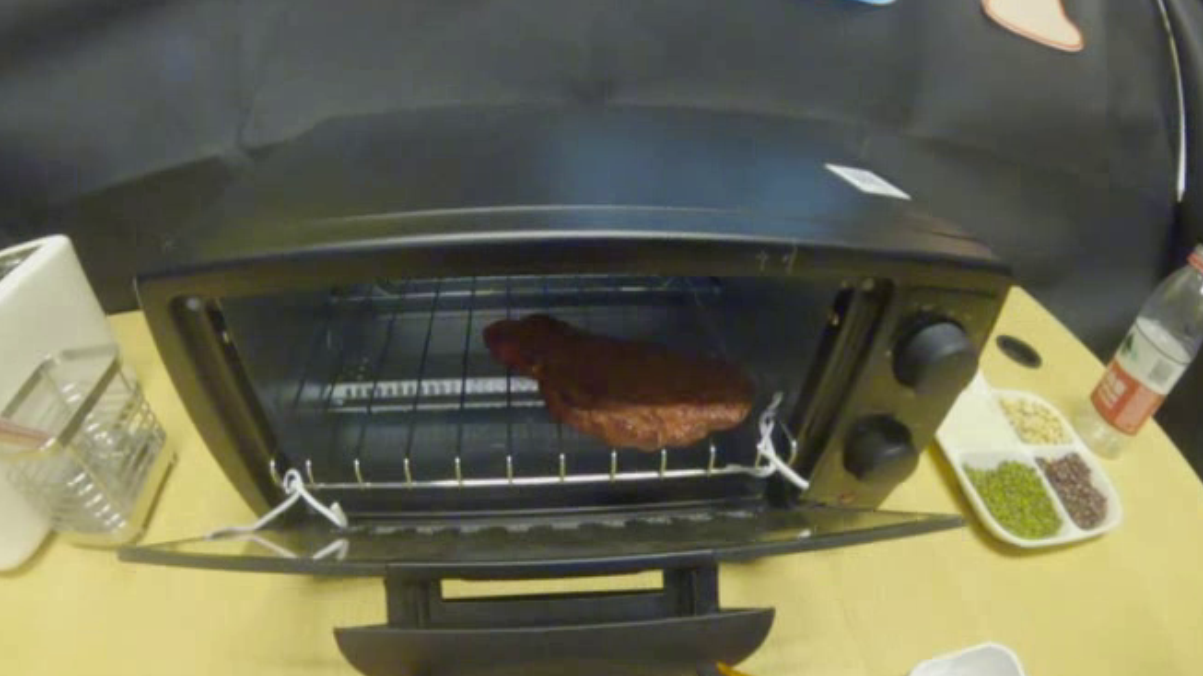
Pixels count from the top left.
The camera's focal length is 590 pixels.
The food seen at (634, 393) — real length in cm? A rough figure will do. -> End to end, the food seen at (634, 393) spans about 11 cm.
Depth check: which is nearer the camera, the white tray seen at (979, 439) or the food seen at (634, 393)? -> Looking at the white tray seen at (979, 439) and the food seen at (634, 393), the camera sits closer to the food.
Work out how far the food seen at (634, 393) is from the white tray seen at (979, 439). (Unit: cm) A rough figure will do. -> The Euclidean distance from the food seen at (634, 393) to the white tray seen at (979, 439) measures 26 cm.
